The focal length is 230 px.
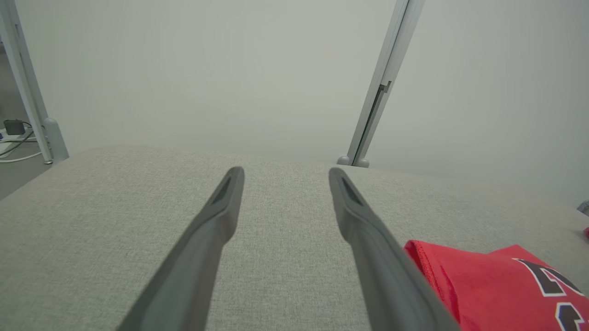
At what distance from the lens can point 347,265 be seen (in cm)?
24.4

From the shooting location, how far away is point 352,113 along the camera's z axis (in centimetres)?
70.5

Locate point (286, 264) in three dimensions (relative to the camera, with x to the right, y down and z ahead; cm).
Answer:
(-0.9, 11.3, 23.4)

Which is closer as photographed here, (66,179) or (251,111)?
(66,179)

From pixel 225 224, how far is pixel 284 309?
0.162 metres

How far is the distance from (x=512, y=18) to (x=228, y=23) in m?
0.767

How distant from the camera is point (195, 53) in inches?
24.23

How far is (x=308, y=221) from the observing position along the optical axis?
0.963ft

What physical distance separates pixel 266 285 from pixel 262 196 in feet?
0.447

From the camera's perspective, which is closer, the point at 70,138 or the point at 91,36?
the point at 91,36

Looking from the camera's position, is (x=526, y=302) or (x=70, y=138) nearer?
(x=526, y=302)

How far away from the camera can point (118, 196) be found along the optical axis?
11.35 inches

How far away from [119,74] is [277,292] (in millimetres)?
764

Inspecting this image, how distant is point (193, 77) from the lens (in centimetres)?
64.8

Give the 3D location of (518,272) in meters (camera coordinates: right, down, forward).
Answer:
(0.216, 0.112, 0.204)

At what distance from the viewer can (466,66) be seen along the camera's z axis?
63.5 cm

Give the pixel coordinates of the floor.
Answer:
(18, 179)

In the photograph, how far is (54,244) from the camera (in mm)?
213
